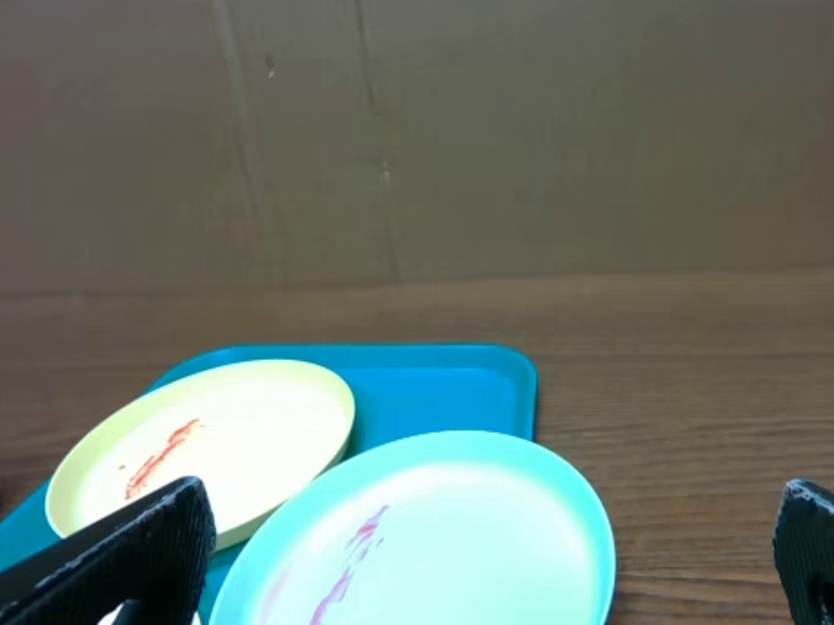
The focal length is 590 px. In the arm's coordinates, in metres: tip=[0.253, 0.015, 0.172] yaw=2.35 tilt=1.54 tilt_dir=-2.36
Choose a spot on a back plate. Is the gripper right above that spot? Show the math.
Back plate: pixel (206, 446)
Going straight down, the gripper lands: below the image
Gap right in the image ≈ -0.212 m
Gap up in the image ≈ 0.247 m
Image right, in the arm's axes = (cos(yaw), sin(yaw)) = (cos(2.35), sin(2.35)) = (-0.703, 0.711)
Image up, in the arm's axes = (-sin(yaw), cos(yaw)) = (-0.711, -0.703)
Move = gap right × image right + gap up × image up = -0.212 × (-0.703, 0.711) + 0.247 × (-0.711, -0.703) = (-0.027, -0.324) m
New position = tip + move = (0.253, 0.015) + (-0.027, -0.324) = (0.226, -0.309) m
Length of the move = √((-0.027)² + (-0.324)²) = 0.325 m
Lined up (within 0.02 m)? 0.325 ≥ 0.02, so no
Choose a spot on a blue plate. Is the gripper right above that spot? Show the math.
Blue plate: pixel (442, 527)
Going straight down, the gripper lands: below the image
Gap right in the image ≈ -0.041 m
Gap up in the image ≈ 0.161 m
Image right, in the arm's axes = (cos(yaw), sin(yaw)) = (cos(2.35), sin(2.35)) = (-0.703, 0.711)
Image up, in the arm's axes = (-sin(yaw), cos(yaw)) = (-0.711, -0.703)
Move = gap right × image right + gap up × image up = -0.041 × (-0.703, 0.711) + 0.161 × (-0.711, -0.703) = (-0.086, -0.142) m
New position = tip + move = (0.253, 0.015) + (-0.086, -0.142) = (0.167, -0.127) m
Length of the move = √((-0.086)² + (-0.142)²) = 0.166 m
Lined up (within 0.02 m)? 0.166 ≥ 0.02, so no
